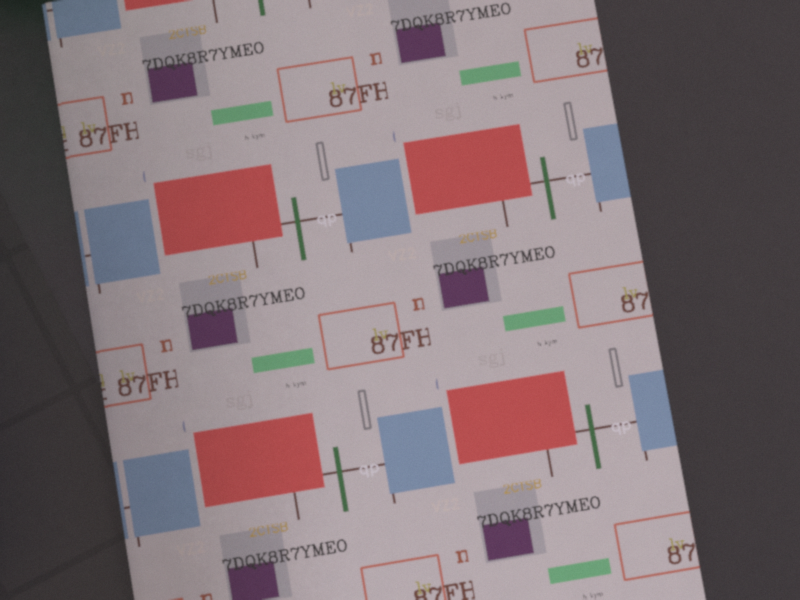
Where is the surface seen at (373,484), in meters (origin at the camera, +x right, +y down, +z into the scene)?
(-0.007, 0.049, 0.626)

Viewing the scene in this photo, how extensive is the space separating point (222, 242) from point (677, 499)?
13.8 centimetres

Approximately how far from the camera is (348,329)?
0.632 m

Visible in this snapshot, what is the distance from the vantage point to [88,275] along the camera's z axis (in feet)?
2.071

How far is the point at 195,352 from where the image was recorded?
630 millimetres

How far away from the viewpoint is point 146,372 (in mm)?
628

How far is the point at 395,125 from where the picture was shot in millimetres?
640

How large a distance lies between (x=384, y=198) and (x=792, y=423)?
127 millimetres

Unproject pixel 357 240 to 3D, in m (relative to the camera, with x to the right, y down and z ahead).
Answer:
(-0.011, -0.016, 0.635)

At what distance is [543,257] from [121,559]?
139mm

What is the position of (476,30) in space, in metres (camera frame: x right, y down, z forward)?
(0.021, -0.073, 0.644)

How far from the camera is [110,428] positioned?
62.7 centimetres

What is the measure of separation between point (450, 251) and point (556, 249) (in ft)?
0.093

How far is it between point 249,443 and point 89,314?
0.059 meters

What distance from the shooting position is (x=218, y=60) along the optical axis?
25.22 inches

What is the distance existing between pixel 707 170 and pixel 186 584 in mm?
182

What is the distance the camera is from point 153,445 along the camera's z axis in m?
0.626

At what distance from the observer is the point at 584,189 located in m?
0.639
